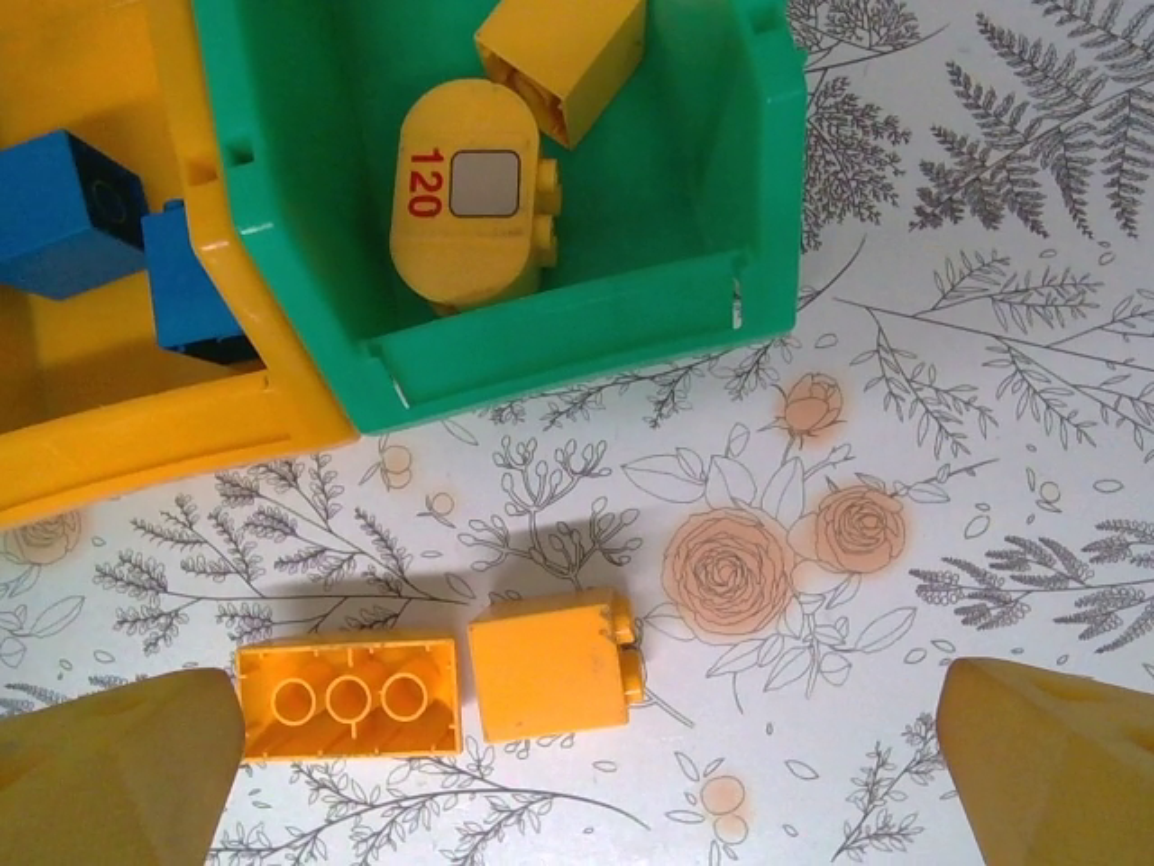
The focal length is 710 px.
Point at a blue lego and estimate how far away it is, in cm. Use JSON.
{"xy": [74, 206], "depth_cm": 19.7}
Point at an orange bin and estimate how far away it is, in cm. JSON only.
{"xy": [105, 414], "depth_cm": 18.1}
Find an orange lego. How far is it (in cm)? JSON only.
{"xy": [554, 659], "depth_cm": 18.3}
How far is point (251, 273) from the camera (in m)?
0.15
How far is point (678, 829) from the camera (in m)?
0.21
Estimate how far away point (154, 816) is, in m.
0.08
